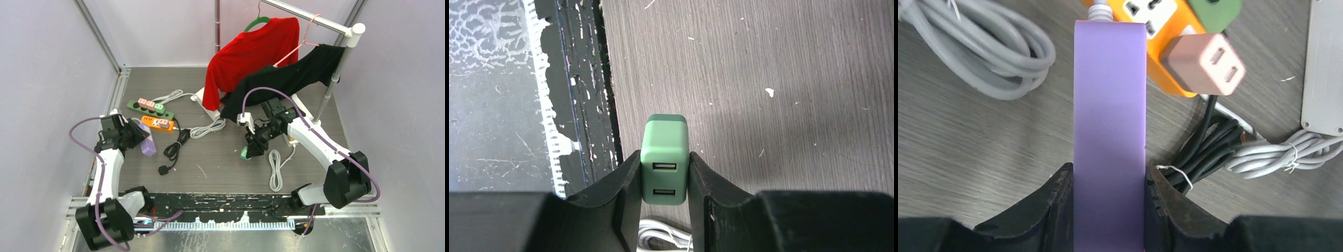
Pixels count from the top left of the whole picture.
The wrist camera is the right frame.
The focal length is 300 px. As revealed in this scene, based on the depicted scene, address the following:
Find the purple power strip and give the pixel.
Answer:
(1108, 84)

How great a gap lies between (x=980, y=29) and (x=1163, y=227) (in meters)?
0.155

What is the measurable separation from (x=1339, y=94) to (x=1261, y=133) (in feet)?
0.300

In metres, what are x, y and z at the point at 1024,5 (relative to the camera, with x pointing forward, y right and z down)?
(0.206, -0.066, -0.083)

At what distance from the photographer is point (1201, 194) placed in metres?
0.323

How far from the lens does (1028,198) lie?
9.7cm

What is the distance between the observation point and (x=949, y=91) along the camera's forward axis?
0.641 feet

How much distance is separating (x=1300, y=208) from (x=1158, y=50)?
0.343 meters

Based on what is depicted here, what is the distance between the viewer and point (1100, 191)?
0.122 metres

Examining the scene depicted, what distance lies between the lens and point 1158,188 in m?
0.105

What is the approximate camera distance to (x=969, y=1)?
0.171m

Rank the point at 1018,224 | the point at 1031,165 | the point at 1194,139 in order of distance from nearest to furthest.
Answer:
the point at 1018,224, the point at 1031,165, the point at 1194,139

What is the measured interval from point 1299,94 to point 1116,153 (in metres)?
0.332

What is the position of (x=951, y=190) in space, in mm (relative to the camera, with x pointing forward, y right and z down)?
(208, -120, 46)

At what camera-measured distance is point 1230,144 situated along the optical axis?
0.983ft

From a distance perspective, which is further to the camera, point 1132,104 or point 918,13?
point 918,13

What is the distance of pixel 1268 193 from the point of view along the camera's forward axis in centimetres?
38.0

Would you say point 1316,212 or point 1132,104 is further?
point 1316,212
